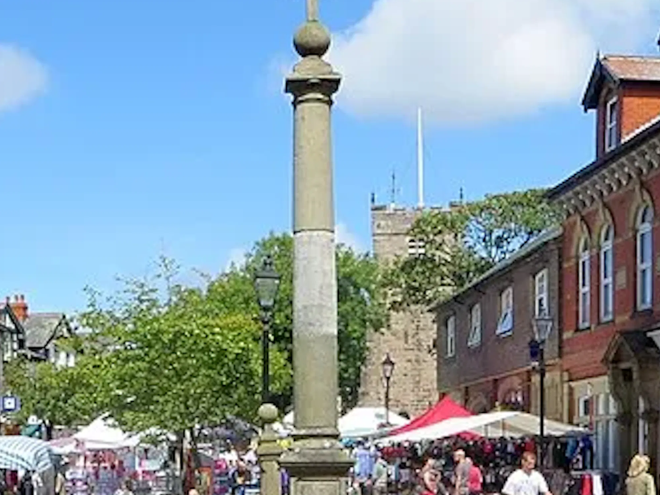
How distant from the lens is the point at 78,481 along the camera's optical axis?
4203 centimetres

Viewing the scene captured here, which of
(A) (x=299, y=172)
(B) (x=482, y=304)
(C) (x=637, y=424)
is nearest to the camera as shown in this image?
(A) (x=299, y=172)

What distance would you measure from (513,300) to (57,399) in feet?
71.3

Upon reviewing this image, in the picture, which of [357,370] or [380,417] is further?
[357,370]

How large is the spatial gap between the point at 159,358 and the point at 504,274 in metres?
12.5

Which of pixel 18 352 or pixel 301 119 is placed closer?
pixel 301 119

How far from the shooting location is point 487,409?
51952mm

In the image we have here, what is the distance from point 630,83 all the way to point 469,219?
119 ft

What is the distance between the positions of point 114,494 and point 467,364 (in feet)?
65.4

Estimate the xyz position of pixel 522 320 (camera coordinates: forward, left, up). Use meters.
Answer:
(46.76, -5.76, -2.20)

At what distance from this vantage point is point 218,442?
51.0 meters

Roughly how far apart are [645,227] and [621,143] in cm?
224

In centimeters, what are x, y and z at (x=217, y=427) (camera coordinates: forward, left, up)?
(4505, 325, -520)

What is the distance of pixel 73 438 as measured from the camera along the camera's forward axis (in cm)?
3833

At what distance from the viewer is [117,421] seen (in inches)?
1642

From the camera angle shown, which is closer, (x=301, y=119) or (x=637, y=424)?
(x=301, y=119)

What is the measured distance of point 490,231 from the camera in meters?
73.5

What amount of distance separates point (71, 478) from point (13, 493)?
6767 mm

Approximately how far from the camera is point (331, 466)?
12.0m

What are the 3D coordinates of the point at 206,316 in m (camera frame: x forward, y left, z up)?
(51.80, 4.11, -2.28)

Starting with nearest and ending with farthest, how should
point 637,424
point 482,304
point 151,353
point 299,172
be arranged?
point 299,172 → point 637,424 → point 151,353 → point 482,304

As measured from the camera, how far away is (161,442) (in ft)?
138

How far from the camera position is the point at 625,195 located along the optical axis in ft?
119
